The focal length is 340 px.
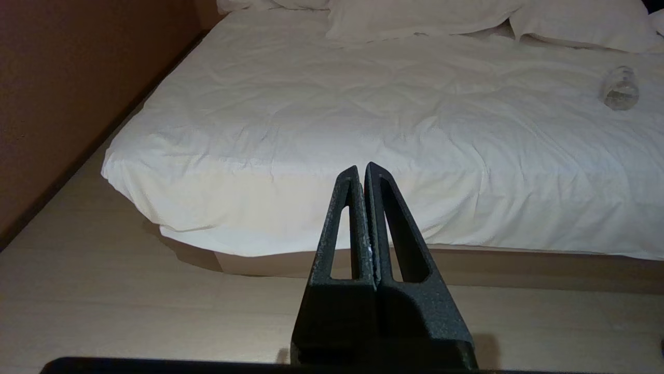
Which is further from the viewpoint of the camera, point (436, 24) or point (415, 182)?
point (436, 24)

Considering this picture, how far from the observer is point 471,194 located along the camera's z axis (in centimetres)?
72.1

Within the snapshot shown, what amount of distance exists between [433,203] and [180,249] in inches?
36.76

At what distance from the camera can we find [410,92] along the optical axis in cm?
86.9

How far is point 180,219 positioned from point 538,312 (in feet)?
3.484

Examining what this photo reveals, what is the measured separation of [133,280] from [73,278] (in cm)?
21.6

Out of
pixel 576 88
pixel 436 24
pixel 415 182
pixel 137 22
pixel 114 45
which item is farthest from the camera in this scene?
pixel 137 22

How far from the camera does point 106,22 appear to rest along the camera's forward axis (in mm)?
1716

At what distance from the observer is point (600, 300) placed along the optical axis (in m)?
1.046

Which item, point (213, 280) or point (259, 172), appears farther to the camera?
point (213, 280)

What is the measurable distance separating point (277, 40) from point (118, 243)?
37.17 inches

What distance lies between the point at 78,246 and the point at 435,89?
4.449 feet

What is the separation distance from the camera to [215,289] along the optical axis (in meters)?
1.121

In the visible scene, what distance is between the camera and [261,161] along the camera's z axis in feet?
2.401

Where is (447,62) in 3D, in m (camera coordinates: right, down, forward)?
(0.351, -0.387, 0.996)

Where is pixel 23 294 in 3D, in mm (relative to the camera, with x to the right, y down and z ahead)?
(-1022, 336, 1137)

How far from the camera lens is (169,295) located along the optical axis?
3.653 ft

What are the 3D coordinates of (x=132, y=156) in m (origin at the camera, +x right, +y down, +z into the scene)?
(-0.441, -0.082, 0.758)

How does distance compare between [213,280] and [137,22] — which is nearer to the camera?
[213,280]

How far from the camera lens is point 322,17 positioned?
130.7 centimetres

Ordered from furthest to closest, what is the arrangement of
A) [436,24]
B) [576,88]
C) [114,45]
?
[114,45], [436,24], [576,88]

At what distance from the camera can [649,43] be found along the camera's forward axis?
40.10 inches

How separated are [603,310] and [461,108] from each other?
0.792m
